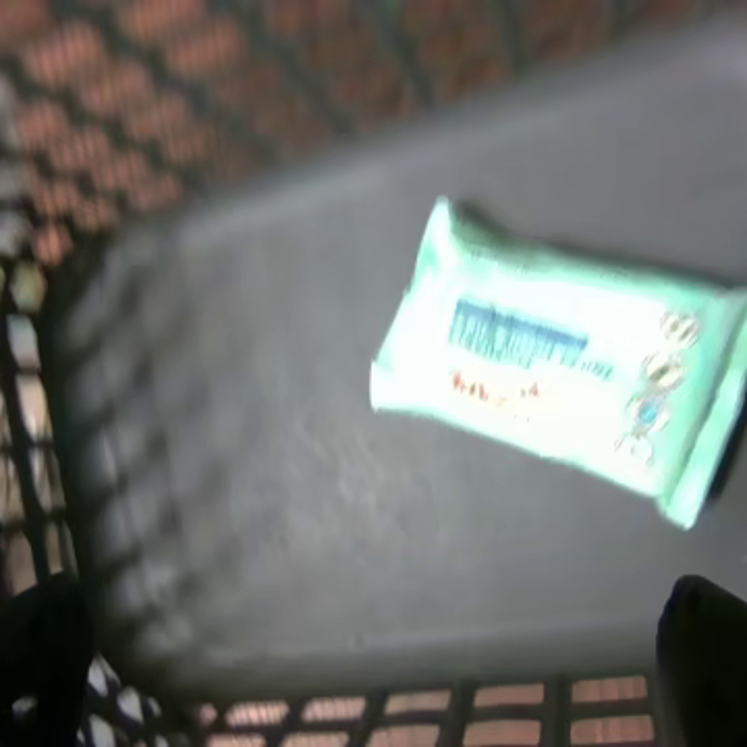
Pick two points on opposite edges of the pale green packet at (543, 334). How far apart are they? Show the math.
Real span: about 13.5 cm
Opposite edges: (410, 283), (740, 410)
Span in the image = sqrt((740 - 410)^2 + (410 - 283)^2) = 354 px
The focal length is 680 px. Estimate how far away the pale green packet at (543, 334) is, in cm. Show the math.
Distance = focal length * real span / span in the image = 680 * 13.5 / 354 = 25.9 cm
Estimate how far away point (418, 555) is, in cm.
29.1
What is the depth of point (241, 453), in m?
0.320
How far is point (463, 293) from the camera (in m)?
0.275
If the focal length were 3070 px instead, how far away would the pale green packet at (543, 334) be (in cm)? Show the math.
Distance = focal length * real span / span in the image = 3070 * 13.5 / 354 = 117.1 cm
